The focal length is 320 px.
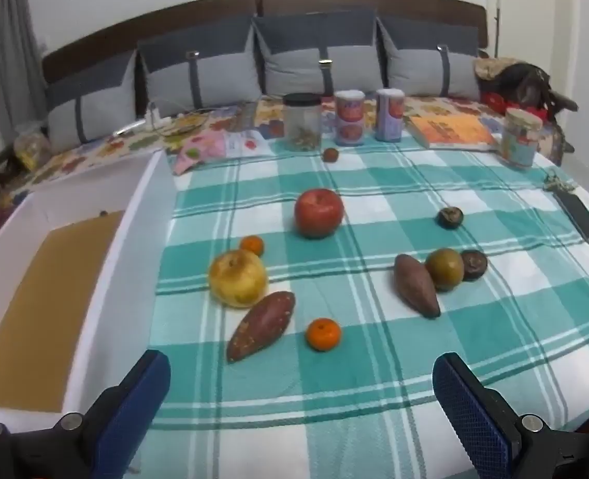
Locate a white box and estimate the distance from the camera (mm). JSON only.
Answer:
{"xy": [44, 250], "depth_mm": 482}

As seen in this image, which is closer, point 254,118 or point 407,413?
point 407,413

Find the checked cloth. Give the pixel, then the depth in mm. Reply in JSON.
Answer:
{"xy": [356, 411], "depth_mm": 248}

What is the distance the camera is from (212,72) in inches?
50.20

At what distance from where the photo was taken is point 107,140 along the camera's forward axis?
4.121 feet

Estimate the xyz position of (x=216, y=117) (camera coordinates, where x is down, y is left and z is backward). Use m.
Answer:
(-0.501, 0.317, -1.221)

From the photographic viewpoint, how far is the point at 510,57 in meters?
1.65

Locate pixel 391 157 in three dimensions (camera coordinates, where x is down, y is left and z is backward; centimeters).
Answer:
(-17.4, -20.3, -63.7)

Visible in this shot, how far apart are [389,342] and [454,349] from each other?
0.07 metres

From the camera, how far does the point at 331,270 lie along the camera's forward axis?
0.39 m

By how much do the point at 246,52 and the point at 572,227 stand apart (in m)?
1.40

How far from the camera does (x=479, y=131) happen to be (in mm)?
689

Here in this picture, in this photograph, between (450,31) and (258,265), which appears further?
(450,31)

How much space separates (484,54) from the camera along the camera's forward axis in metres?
1.40

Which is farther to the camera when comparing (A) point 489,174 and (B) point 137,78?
(B) point 137,78

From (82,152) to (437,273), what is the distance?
1.50 meters

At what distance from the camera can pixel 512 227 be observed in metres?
0.43

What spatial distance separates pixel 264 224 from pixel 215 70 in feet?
3.72

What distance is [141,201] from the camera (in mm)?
377
